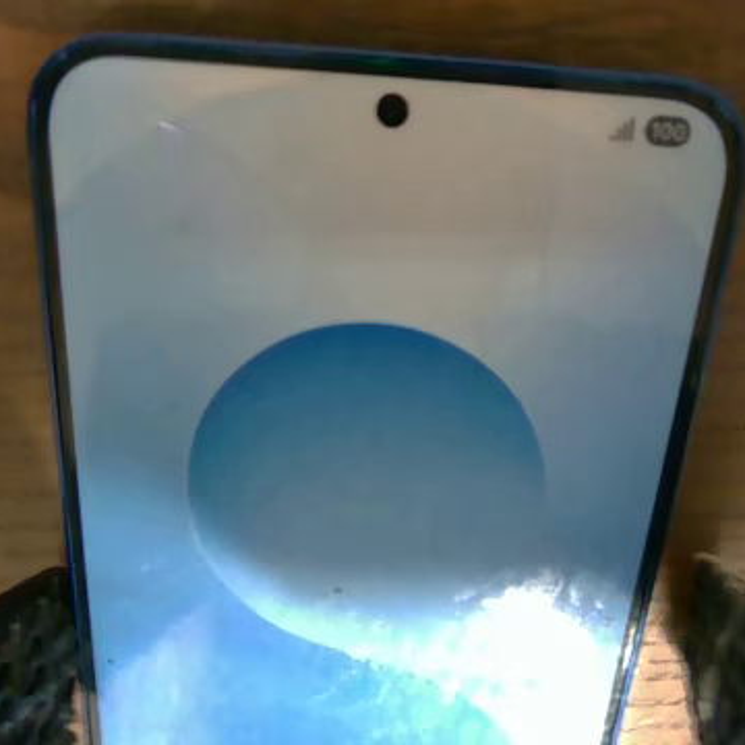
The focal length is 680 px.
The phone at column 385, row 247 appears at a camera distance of seven centimetres.
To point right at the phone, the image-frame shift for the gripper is up.
